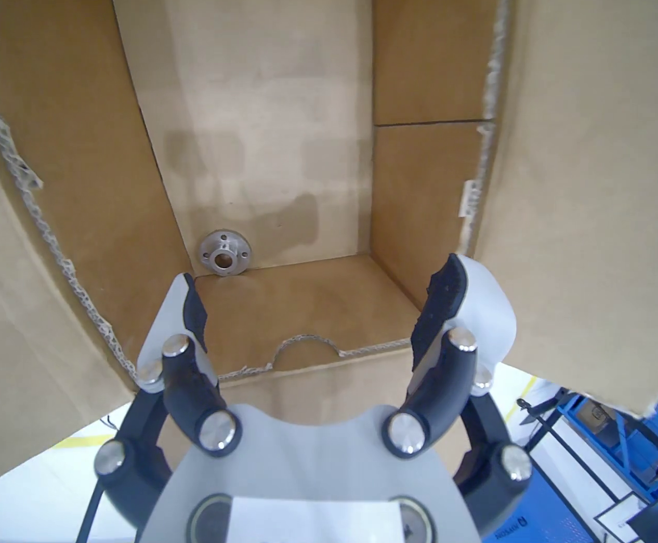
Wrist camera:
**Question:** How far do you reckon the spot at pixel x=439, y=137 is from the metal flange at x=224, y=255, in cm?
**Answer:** 23.3 centimeters

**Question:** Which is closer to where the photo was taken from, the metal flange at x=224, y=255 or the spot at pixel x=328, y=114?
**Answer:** the spot at pixel x=328, y=114

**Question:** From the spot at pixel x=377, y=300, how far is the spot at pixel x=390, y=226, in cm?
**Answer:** 7.8 centimeters

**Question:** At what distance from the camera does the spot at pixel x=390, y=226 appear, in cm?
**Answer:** 25.4 centimeters

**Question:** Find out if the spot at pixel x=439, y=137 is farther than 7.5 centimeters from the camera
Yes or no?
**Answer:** yes

